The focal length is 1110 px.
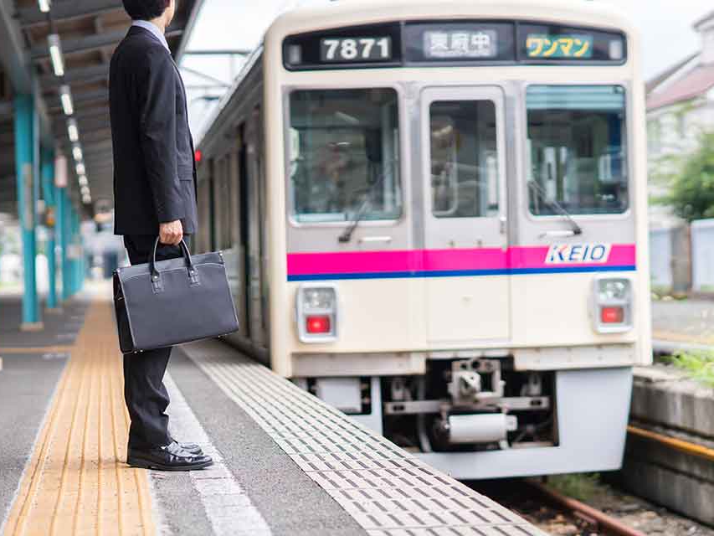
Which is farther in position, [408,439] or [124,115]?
[408,439]

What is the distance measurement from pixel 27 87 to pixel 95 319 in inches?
156

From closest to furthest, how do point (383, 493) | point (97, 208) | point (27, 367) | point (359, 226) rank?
point (383, 493) → point (359, 226) → point (27, 367) → point (97, 208)

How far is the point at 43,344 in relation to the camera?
40.4ft

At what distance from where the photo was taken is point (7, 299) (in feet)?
109

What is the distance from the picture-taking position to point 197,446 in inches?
166

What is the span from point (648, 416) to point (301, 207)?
3.02 meters

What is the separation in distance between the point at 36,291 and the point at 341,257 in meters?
10.3

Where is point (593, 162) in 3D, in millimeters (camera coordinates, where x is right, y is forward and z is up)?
(1435, 6731, 641)

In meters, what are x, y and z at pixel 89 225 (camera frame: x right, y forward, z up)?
(-15.15, 63.09, 2.39)

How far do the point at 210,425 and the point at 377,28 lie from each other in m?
2.66

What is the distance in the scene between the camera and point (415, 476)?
401cm

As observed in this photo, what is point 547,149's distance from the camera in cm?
667

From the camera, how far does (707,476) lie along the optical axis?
7.03 metres

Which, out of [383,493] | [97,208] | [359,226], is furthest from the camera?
[97,208]

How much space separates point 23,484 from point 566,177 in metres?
3.90

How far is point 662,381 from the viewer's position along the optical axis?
7.69 m

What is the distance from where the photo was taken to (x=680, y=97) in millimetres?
33892

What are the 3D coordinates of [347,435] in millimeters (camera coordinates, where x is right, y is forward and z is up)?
(-40, 4872, -734)

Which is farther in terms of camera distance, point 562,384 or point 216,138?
point 216,138

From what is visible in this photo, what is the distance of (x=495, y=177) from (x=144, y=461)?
3201 millimetres

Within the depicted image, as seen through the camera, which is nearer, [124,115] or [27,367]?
[124,115]

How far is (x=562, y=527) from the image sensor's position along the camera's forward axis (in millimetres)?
6931
